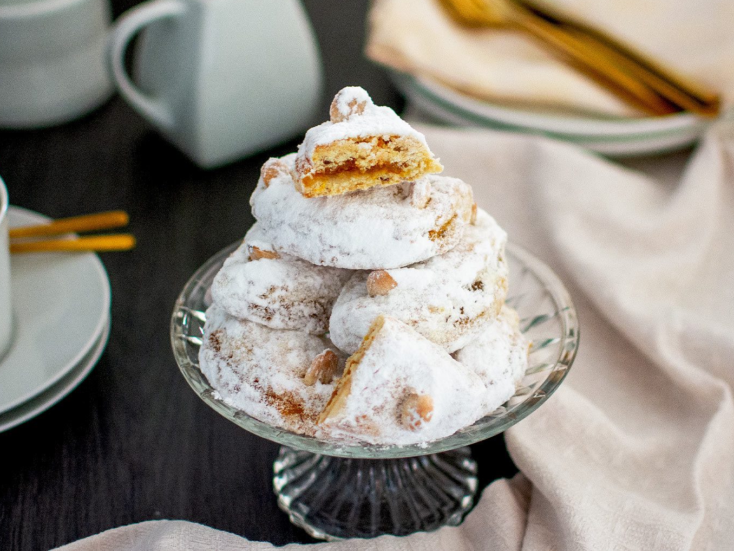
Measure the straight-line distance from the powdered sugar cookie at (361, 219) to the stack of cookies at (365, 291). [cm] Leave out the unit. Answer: 3.8
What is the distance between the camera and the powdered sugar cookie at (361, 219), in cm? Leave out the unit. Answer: 60.6
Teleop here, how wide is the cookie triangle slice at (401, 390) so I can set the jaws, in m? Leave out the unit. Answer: 0.067
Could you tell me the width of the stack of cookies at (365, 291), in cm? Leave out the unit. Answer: 16.5
